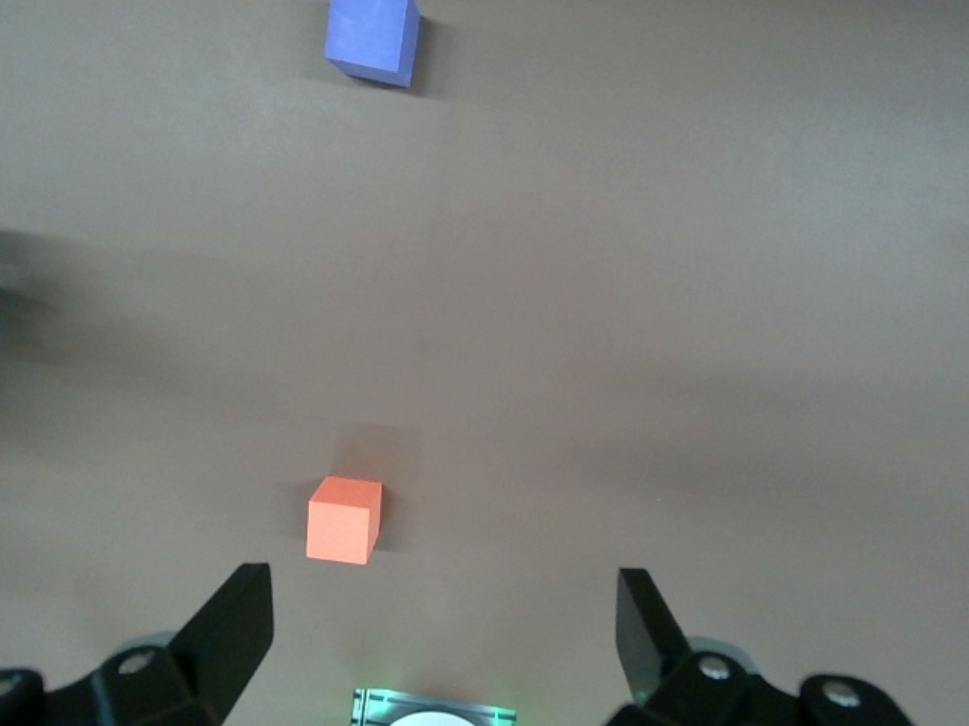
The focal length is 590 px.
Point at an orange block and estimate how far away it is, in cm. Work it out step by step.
Pixel: (344, 505)
Endpoints: (338, 560), (348, 480)
Apparent span = sqrt((348 - 338)^2 + (560 - 480)^2) = 81 px
True span ≈ 7.9 cm
Depth = focal length * true span / apparent span = 590 * 7.9 / 81 = 57.5 cm
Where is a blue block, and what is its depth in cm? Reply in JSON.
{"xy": [371, 34], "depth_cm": 45.8}
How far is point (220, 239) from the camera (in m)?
0.564
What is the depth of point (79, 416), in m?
0.613
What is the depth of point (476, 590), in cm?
65.3
